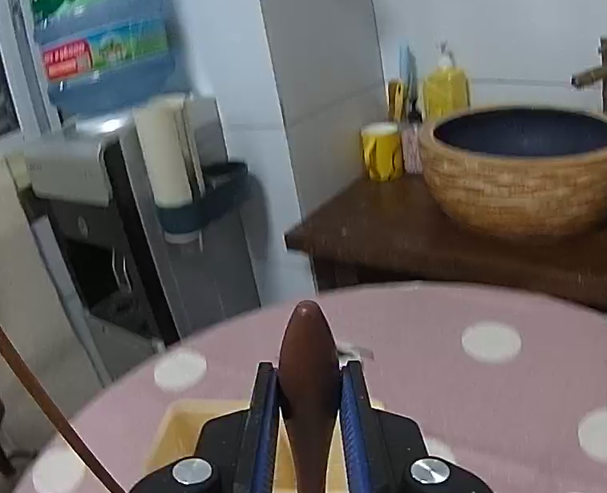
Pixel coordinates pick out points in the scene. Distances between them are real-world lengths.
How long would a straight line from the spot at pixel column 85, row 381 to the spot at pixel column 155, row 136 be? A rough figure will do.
~0.72 m.
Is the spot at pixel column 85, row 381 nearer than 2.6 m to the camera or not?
Yes.
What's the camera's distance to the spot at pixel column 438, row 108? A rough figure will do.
~1.02 m.
